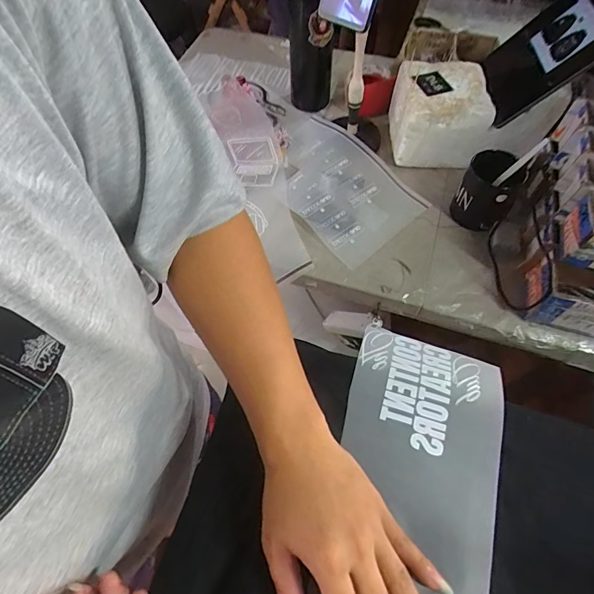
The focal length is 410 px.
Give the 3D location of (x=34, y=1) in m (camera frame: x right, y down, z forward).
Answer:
(-0.102, -0.115, 0.158)

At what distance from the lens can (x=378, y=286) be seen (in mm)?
609

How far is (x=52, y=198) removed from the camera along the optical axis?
185mm

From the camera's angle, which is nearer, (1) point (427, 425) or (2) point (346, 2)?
(1) point (427, 425)

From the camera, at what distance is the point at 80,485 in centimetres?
26.5

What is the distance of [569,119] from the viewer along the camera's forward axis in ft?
2.025

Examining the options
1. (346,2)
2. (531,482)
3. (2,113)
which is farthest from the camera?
(346,2)

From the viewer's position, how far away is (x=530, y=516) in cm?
33.4

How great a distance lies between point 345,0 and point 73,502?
60.6 cm

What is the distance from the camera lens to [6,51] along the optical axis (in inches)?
6.02

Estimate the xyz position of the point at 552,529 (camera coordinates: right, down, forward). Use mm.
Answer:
(206, 187, 328)

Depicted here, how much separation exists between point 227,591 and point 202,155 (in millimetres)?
326

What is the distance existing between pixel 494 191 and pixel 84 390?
59.0cm

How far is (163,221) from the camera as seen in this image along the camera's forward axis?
11.05 inches

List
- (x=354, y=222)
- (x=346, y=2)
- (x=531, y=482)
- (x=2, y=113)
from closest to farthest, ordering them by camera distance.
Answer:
(x=2, y=113), (x=531, y=482), (x=346, y=2), (x=354, y=222)

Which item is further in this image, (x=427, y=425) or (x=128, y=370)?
(x=427, y=425)

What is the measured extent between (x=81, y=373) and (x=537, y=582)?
36.8cm

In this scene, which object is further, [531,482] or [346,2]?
[346,2]

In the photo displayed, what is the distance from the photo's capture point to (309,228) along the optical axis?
658mm

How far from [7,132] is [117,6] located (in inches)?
3.84

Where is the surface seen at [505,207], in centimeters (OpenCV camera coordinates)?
(31.5, -13.5, 61.4)

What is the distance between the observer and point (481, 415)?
0.367 m

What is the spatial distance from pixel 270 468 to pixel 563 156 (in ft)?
1.992
